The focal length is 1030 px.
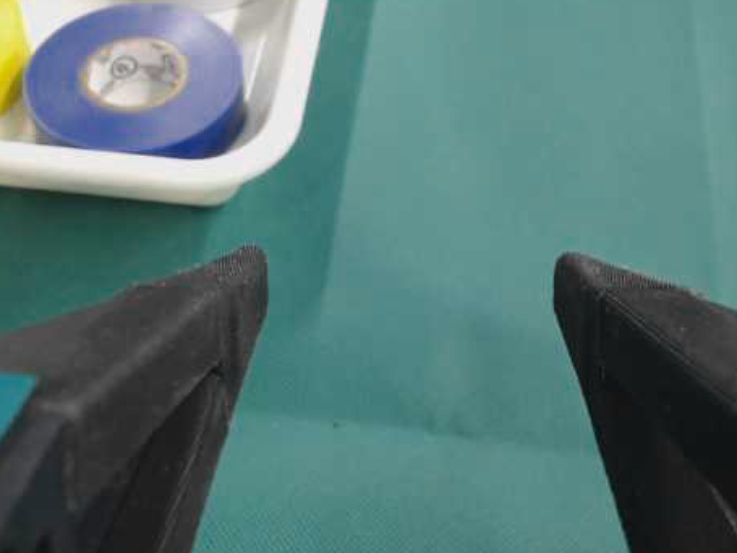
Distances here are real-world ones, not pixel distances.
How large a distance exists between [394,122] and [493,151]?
0.04 meters

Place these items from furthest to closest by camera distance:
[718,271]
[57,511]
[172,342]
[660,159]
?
[660,159] → [718,271] → [172,342] → [57,511]

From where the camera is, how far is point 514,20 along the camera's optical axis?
16.31 inches

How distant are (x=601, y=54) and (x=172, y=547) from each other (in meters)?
0.32

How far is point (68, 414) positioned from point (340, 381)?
220 mm

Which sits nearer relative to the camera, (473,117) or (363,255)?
(363,255)

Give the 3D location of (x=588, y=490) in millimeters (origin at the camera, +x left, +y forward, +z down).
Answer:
(-63, 295, 61)

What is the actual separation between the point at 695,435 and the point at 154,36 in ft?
1.01

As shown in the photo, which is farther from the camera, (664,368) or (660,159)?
(660,159)

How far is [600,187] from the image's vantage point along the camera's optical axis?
1.191 ft

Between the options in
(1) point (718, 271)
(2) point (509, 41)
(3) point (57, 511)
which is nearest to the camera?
(3) point (57, 511)

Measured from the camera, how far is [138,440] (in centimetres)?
10.9

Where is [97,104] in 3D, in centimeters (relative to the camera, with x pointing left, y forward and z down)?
(9.2, 35.1, -5.9)

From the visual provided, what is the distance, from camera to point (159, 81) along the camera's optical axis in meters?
0.36

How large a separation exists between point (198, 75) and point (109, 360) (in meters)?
0.27

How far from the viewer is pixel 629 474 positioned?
13.3 centimetres

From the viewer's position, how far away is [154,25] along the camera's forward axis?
374mm

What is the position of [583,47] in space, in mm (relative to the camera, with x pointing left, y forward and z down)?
(-86, 406, -91)

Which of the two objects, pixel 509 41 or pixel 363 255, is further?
pixel 509 41

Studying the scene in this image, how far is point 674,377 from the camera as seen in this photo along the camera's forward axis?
0.11 metres

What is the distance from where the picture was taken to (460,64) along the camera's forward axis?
1.307ft

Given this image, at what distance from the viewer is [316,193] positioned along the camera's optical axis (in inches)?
14.02

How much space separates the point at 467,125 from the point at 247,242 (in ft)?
0.31
